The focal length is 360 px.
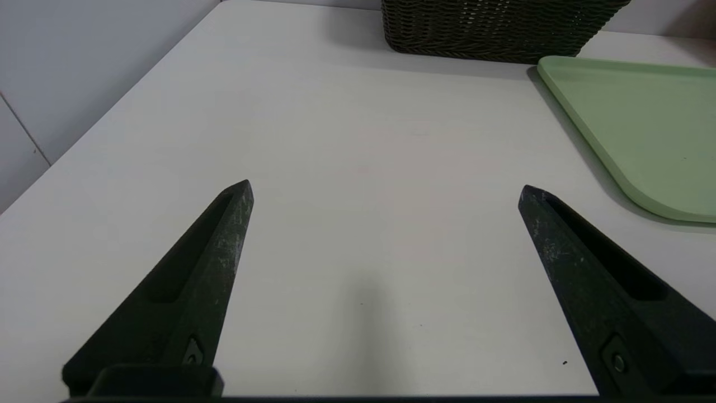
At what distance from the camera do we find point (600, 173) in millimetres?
294

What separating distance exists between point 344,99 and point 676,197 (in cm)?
28.6

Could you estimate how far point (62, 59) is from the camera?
0.277 metres

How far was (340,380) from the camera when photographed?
0.167 metres

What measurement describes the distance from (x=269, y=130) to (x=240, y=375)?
7.99 inches

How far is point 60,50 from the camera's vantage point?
0.899ft

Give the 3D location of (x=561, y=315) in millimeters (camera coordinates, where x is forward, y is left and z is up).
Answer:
(198, -113, -62)

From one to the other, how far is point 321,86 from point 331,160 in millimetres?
122

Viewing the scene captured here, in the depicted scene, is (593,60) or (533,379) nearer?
(533,379)

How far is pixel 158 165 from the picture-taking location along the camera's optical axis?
0.266 meters

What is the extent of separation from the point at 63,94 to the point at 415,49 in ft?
1.169

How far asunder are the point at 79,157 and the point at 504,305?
0.312 metres

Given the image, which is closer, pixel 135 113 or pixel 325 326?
pixel 325 326

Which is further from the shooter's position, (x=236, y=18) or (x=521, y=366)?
(x=236, y=18)

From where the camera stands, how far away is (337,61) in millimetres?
415

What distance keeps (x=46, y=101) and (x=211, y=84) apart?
133 millimetres

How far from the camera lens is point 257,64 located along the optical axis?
397 millimetres

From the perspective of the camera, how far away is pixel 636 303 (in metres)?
0.074

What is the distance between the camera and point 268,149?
0.288 meters

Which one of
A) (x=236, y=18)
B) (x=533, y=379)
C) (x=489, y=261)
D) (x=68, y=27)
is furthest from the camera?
(x=236, y=18)

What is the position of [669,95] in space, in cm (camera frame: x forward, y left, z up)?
(40.0, -35.0, 12.2)

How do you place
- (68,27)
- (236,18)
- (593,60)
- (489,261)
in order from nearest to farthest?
(489,261) → (68,27) → (593,60) → (236,18)

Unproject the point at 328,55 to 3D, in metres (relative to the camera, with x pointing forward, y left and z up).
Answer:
(0.426, 0.034, 0.176)
